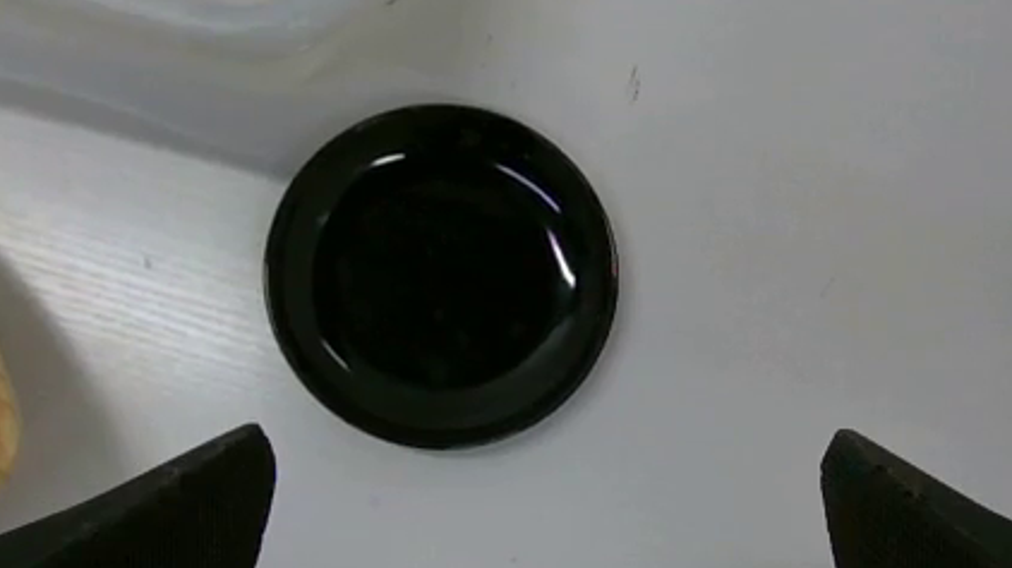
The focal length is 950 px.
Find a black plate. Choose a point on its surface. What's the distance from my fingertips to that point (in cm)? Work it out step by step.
Where the fingertips would meet: pixel (545, 445), depth ≈ 14.9 cm
Black plate: pixel (442, 248), depth ≈ 40.6 cm
Ahead = object depth - fingertip depth = 40.6 - 14.9 = 25.7 cm
Right of the fingertips ≈ -5.4 cm
Down from the fingertips ≈ -5.2 cm
Distance = √(ahead² + right² + down²) = √(25.7² + (-5.4)² + (-5.2)²) = 26.8 cm
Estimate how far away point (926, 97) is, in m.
0.46
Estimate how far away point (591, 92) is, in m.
0.44
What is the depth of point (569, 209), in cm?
40.9
